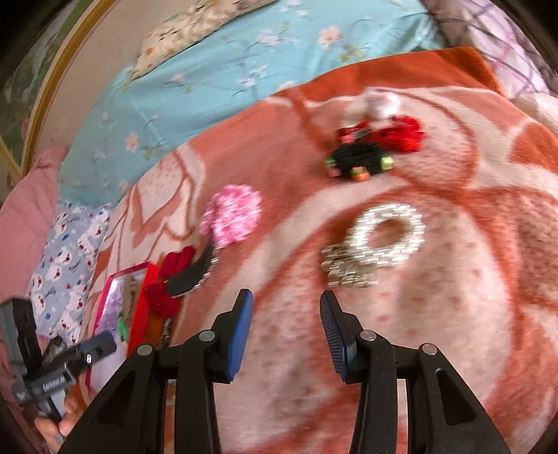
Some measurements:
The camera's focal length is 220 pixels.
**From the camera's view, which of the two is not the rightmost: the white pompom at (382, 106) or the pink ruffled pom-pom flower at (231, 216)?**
the pink ruffled pom-pom flower

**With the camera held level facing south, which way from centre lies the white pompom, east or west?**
west

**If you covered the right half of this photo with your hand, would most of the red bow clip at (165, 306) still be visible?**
yes

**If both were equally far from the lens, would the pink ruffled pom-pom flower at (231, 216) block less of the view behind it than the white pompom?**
no

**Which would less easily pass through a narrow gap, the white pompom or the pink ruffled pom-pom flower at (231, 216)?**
the pink ruffled pom-pom flower

